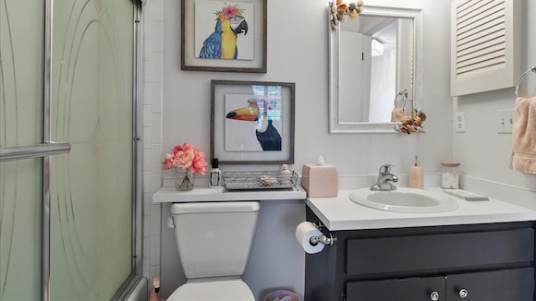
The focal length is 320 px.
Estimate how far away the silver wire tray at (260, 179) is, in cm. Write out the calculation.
Edge pixels: (223, 181), (297, 179)
Real size: about 36.9 cm
Apparent size = sqrt((297 - 223)^2 + (181 - 179)^2) = 74 px
Distance from the camera = focal length * real size / apparent size = 320 * 36.9 / 74 = 159.6 cm
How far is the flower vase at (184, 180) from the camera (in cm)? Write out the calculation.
Edge pixels: (184, 168), (184, 191)
Real size: about 10.8 cm
Apparent size = 191 - 168 = 23 px
Distance from the camera = focal length * real size / apparent size = 320 * 10.8 / 23 = 150.3 cm
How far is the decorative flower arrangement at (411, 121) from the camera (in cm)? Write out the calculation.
Edge pixels: (394, 127), (423, 127)
Real size: about 15.7 cm
Apparent size = 423 - 394 = 29 px
Distance from the camera = focal length * real size / apparent size = 320 * 15.7 / 29 = 173.2 cm
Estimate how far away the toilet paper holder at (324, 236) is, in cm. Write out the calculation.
Edge pixels: (309, 240), (336, 240)
Real size: about 10.6 cm
Apparent size = 336 - 309 = 27 px
Distance from the camera = focal length * real size / apparent size = 320 * 10.6 / 27 = 125.6 cm
